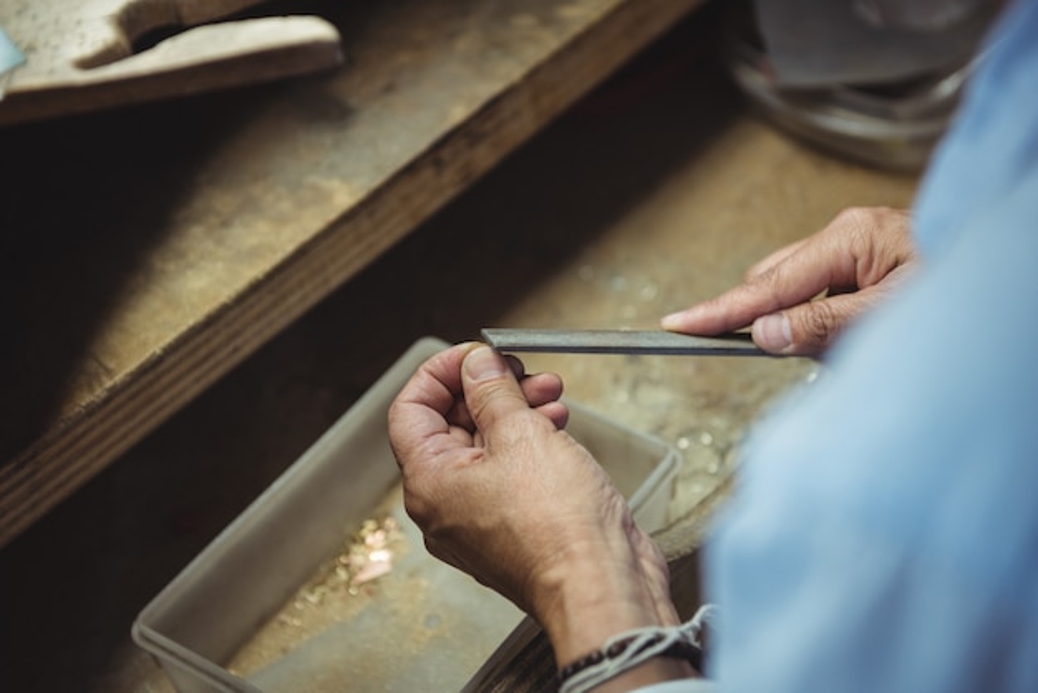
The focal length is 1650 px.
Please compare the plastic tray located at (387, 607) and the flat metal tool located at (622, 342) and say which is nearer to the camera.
the flat metal tool
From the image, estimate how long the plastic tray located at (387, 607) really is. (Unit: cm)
about 30.6cm
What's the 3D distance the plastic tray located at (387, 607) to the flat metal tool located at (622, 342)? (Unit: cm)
about 24.4cm
